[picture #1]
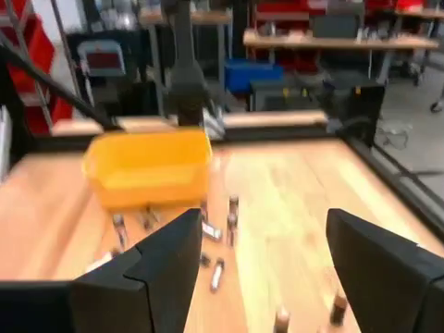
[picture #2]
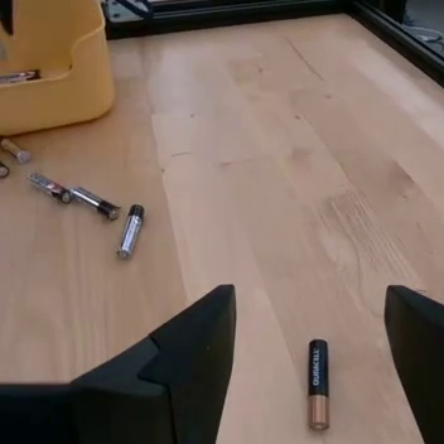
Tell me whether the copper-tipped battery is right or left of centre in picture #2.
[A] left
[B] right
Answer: [B] right
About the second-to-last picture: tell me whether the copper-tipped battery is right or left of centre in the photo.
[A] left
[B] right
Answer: [B] right
